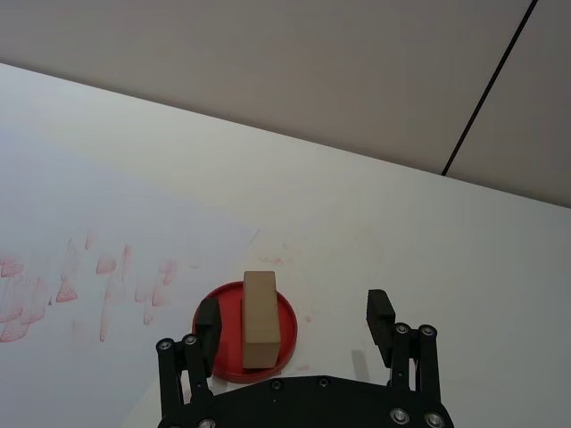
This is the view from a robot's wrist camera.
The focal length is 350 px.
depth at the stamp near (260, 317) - 18.9 cm
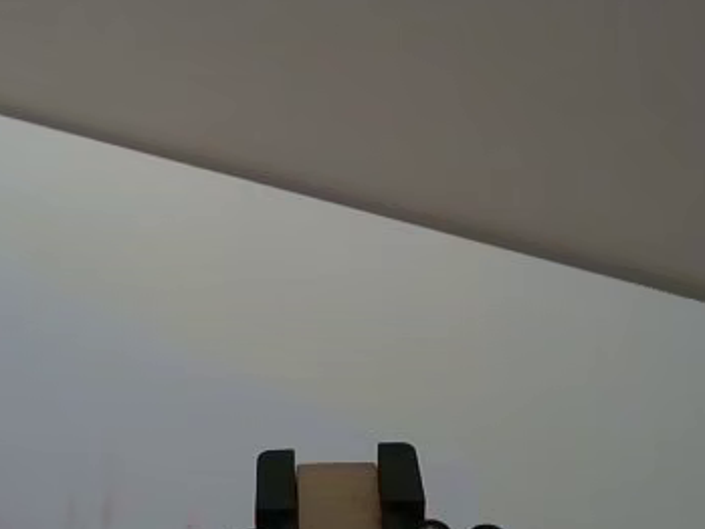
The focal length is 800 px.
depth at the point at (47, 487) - 27.1 cm
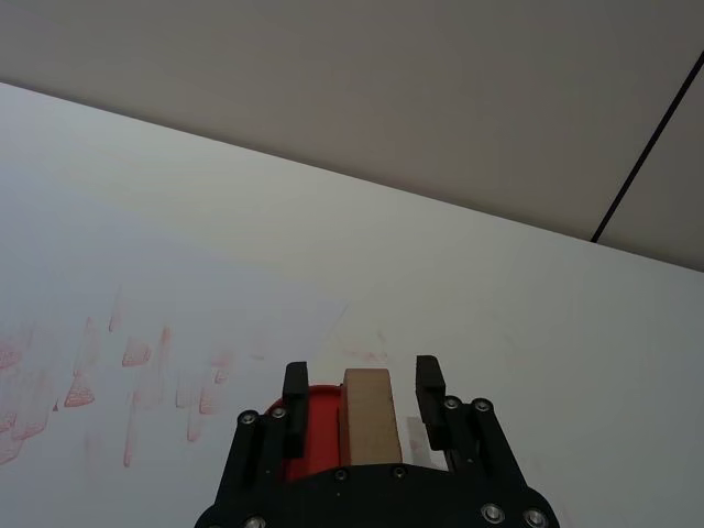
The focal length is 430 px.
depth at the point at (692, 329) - 29.8 cm
